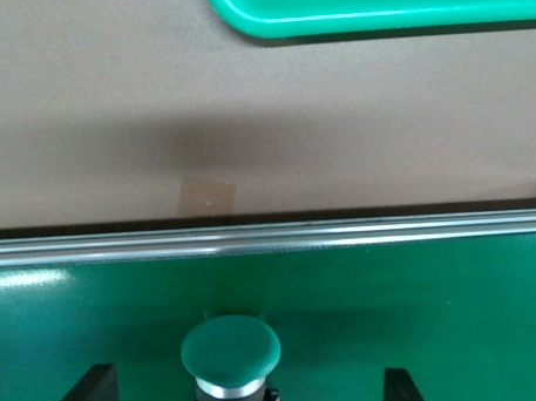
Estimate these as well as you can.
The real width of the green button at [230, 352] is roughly 4.0 cm.
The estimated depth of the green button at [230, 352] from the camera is 18.5 cm.
